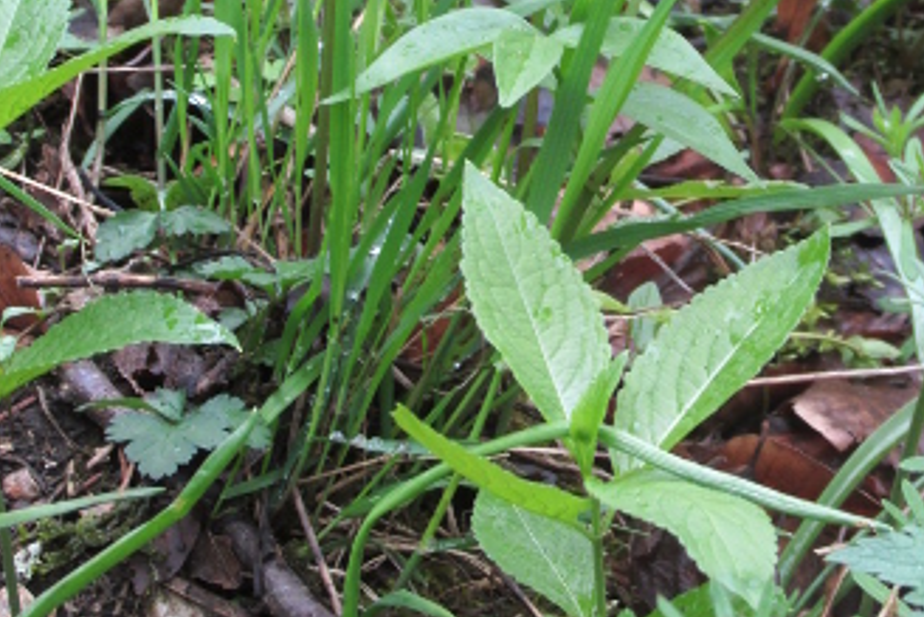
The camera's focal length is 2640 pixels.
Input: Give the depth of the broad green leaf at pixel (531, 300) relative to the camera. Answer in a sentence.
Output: The depth is 63.0 cm.
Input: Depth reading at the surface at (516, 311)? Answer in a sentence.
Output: It's 62.7 cm away.
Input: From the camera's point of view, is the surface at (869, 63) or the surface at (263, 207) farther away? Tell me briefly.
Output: The surface at (869, 63), by depth.
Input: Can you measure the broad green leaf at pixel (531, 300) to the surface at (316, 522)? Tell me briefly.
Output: Just about 12.2 cm.
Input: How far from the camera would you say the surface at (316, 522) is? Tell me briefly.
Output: Estimated at 70.9 cm.
